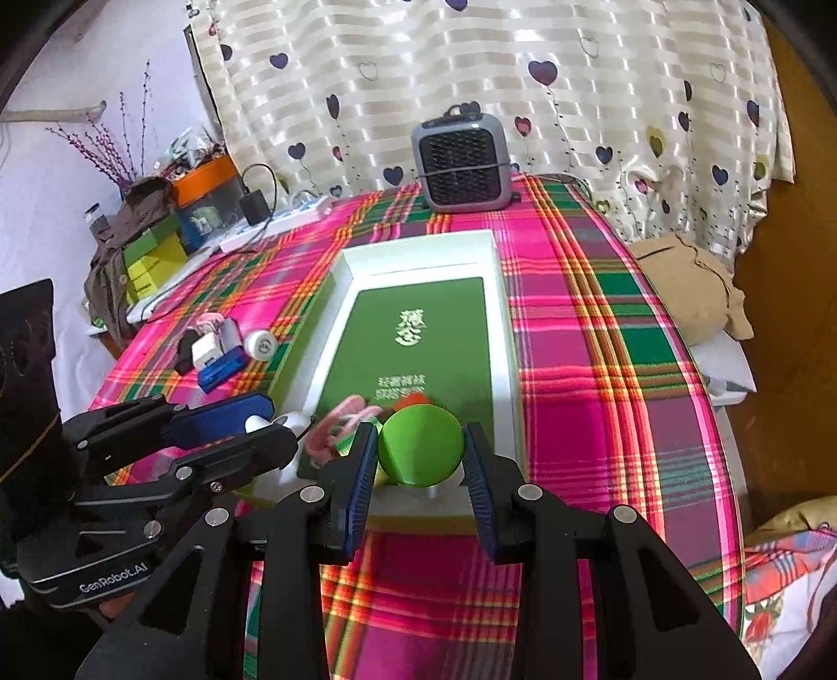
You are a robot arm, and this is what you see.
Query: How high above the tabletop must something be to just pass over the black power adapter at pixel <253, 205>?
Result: It reaches 84 mm.
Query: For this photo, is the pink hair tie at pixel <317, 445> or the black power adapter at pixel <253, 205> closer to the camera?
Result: Pretty sure it's the pink hair tie.
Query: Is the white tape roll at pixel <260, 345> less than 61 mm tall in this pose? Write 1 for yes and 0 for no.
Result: 1
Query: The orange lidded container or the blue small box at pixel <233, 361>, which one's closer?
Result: Pretty sure it's the blue small box.
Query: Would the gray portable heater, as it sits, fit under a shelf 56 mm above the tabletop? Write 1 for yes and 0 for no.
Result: 0
